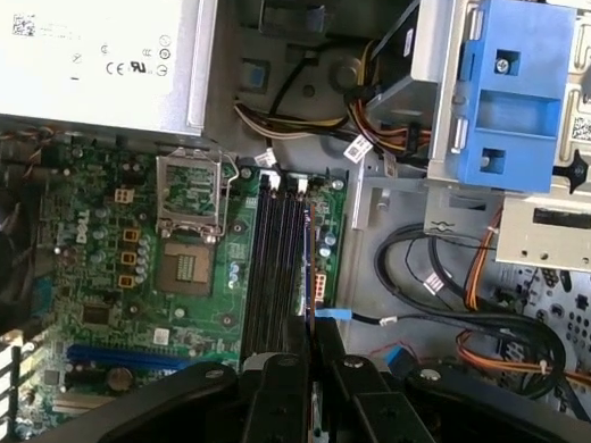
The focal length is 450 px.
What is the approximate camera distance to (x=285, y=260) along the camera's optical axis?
35.1 cm

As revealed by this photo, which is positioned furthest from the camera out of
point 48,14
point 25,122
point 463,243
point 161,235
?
point 161,235

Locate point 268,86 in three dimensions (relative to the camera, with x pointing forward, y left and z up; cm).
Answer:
(35.2, 2.1, 10.7)

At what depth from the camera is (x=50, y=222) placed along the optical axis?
34.5 centimetres

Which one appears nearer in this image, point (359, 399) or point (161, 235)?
point (359, 399)

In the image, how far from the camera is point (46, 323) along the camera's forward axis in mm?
354

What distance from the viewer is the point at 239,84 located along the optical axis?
1.140 feet

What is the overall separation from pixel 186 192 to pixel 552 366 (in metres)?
0.283

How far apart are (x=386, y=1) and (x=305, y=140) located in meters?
0.141

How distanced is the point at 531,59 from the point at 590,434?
0.164 metres

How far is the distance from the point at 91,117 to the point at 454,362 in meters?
0.318

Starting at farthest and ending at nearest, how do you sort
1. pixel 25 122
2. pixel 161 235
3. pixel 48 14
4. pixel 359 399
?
pixel 161 235 > pixel 25 122 > pixel 48 14 > pixel 359 399

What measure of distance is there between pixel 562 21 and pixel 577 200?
8.2cm

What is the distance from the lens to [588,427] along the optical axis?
0.088 meters

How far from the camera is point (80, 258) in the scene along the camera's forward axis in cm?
35.0

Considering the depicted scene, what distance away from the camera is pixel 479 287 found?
1.236 ft

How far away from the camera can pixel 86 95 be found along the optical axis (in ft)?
0.657

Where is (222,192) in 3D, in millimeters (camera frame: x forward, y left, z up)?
(341, 56, 22)

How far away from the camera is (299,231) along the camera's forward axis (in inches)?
13.80

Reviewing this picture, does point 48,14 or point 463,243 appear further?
point 463,243

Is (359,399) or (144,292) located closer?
(359,399)

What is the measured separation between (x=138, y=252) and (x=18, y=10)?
196 millimetres

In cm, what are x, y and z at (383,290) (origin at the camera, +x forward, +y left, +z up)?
(38.0, -7.3, -5.7)
